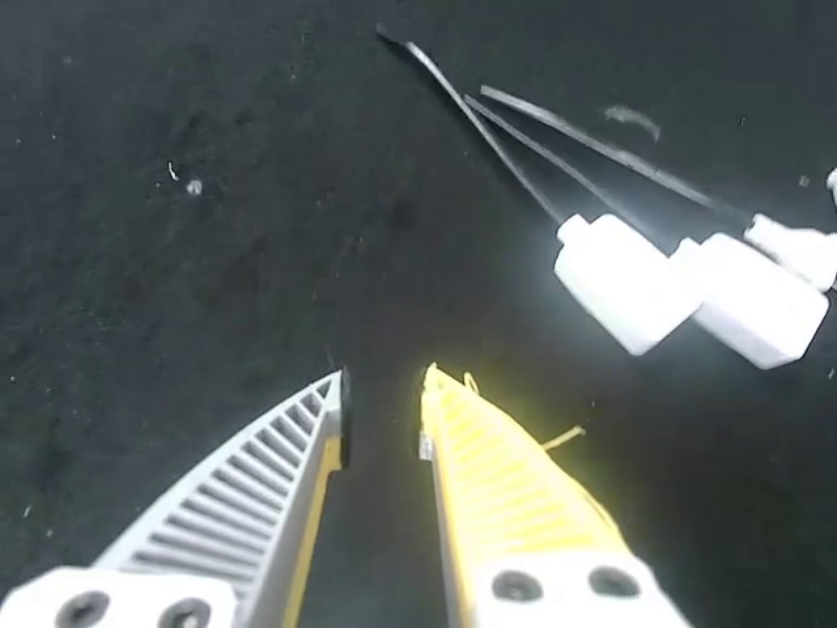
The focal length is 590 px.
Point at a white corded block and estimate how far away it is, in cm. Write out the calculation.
Position in the image: (623, 280)
Endpoints: (565, 222), (673, 330)
Apparent size = √((673 - 565)² + (330 - 222)²) = 153 px
Real size ≈ 5.4 cm
Depth = focal length · real size / apparent size = 590 · 5.4 / 153 = 20.8 cm
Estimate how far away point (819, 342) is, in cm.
23.1
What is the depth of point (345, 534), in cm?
19.8
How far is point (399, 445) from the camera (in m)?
0.21
